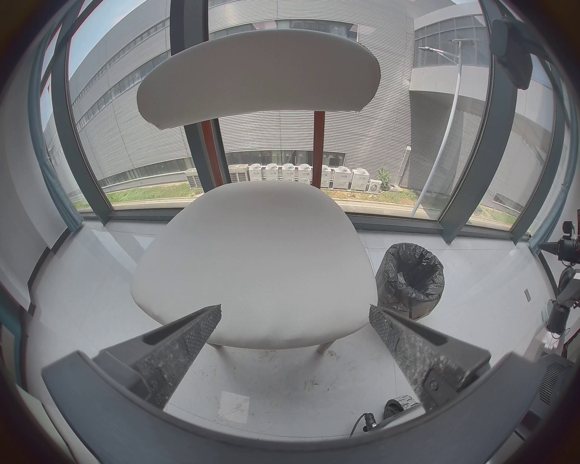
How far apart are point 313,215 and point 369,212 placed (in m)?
0.763

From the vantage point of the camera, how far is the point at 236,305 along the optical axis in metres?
0.186

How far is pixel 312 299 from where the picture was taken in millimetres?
191

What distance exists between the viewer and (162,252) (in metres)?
0.236

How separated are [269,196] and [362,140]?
58.8 centimetres

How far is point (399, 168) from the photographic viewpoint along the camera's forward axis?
26.83 inches

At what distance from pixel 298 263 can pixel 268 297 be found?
0.215ft

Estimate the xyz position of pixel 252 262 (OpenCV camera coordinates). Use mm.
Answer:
(-53, 45, 227)

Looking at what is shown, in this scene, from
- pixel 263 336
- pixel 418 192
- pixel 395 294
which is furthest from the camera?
pixel 418 192

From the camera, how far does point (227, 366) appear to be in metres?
0.427

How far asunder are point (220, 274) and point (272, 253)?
0.084 meters

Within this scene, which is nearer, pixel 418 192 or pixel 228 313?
pixel 228 313

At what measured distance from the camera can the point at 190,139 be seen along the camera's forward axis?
20.74 inches

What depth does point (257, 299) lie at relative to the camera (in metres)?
0.191

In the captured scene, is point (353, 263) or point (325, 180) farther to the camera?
point (325, 180)

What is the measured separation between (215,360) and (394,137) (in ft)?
3.914

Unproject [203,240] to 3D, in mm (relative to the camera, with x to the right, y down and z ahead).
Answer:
(-150, 14, 255)

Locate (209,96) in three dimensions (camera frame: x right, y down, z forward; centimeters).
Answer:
(-14.3, -24.5, 20.8)

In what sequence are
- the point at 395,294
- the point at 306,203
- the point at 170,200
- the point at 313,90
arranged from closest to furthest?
the point at 313,90 < the point at 306,203 < the point at 395,294 < the point at 170,200

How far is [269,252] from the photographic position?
9.37 inches

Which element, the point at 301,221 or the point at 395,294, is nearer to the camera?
the point at 301,221

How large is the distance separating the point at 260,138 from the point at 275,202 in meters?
0.521

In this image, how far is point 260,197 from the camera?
33.4 cm
